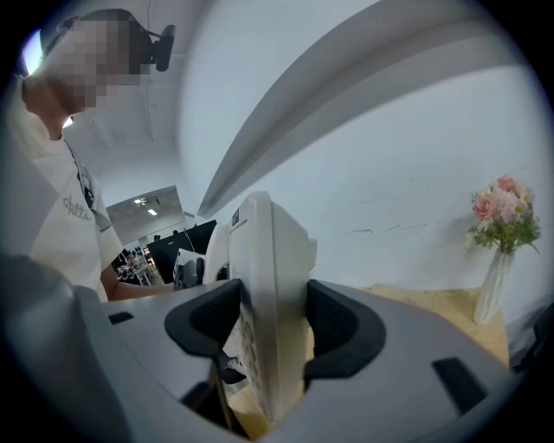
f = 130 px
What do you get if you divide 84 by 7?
12
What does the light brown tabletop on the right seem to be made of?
Wood
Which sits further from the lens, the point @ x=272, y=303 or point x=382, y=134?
point x=382, y=134
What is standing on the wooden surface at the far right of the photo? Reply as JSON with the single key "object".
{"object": "vase of flowers"}
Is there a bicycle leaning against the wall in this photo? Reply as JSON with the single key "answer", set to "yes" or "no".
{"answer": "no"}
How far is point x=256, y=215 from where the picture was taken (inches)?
3.0
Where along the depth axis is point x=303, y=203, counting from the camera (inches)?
22.1
